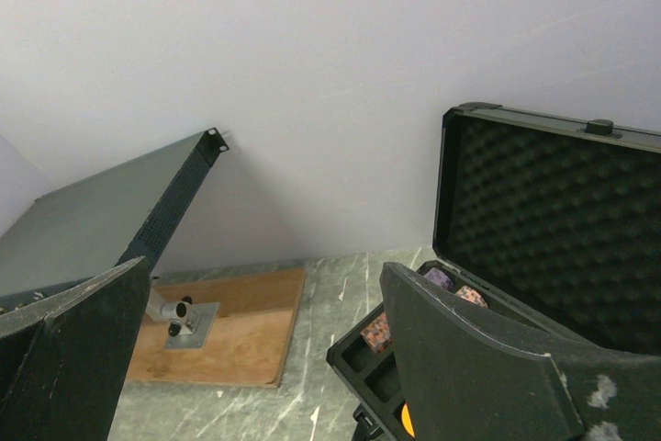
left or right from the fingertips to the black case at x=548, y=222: right
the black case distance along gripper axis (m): 0.19
